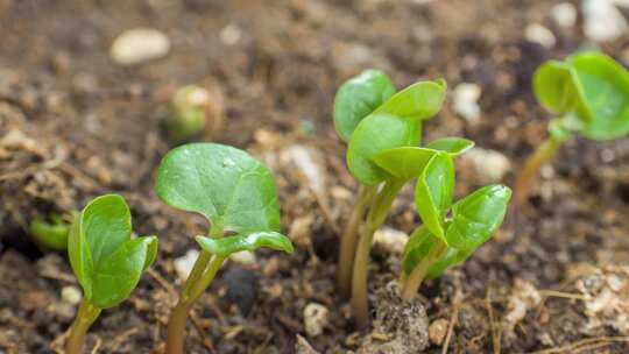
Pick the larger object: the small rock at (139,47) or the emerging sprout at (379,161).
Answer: emerging sprout
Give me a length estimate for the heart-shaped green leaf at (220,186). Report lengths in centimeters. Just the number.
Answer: 2.4
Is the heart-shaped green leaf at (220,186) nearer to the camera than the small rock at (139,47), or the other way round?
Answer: heart-shaped green leaf
